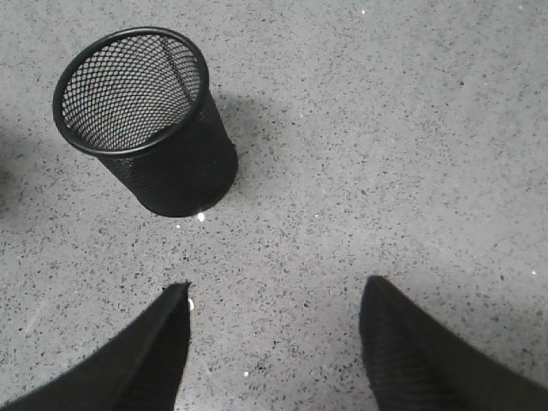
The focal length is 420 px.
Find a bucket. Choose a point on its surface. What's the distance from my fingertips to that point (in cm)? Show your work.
Where the fingertips would meet: at (279, 310), depth: about 11.7 cm
Bucket: at (145, 128), depth: about 32.2 cm
Ahead = object depth - fingertip depth = 32.2 - 11.7 = 20.5 cm
Right of the fingertips: about -10.1 cm
Down from the fingertips: about -8.4 cm
Distance = sqrt(ahead^2 + right^2 + down^2) = sqrt(20.5^2 + (-10.1)^2 + (-8.4)^2) = 24.3 cm
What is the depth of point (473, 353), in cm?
7.6
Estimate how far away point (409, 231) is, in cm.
28.2
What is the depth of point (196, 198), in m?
0.288
